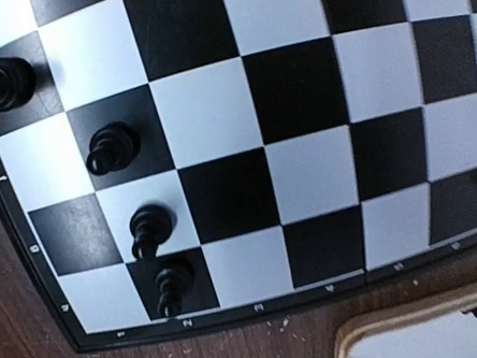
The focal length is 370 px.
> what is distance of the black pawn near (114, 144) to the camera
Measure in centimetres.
12cm.
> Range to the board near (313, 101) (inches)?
5in.
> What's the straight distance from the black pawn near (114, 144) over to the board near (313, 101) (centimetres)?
7cm.
